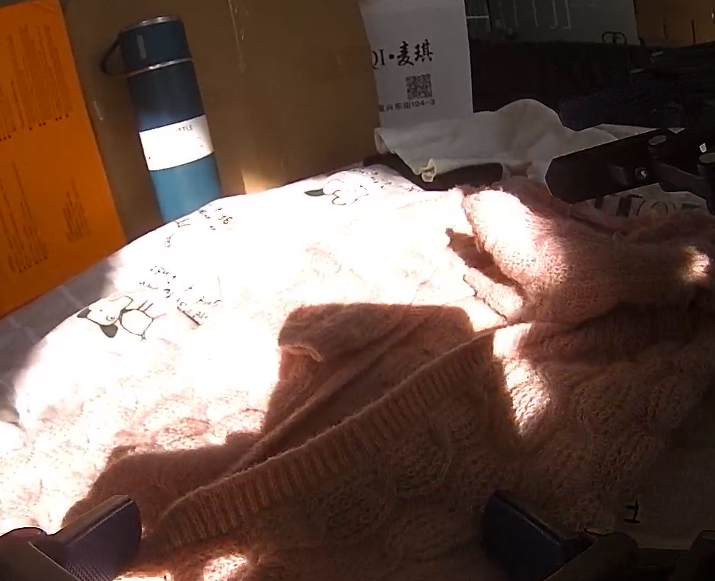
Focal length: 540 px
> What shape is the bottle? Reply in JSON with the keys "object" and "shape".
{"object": "bottle", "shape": "cylindrical"}
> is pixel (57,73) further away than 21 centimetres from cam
yes
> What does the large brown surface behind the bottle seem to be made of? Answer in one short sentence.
It seems to be made of cardboard.
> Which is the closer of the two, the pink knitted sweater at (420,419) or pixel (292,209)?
pink knitted sweater at (420,419)
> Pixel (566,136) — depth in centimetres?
56.9
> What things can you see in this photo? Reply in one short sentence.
I can see a pink sweater, a white fabric with cartoon prints, a blue bottle, a cardboard box, an orange panel, a white cloth and a white sign with a QR code.
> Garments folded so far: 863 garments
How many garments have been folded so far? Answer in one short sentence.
So far, 863 garments have been folded.
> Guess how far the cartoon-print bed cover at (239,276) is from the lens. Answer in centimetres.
34.8
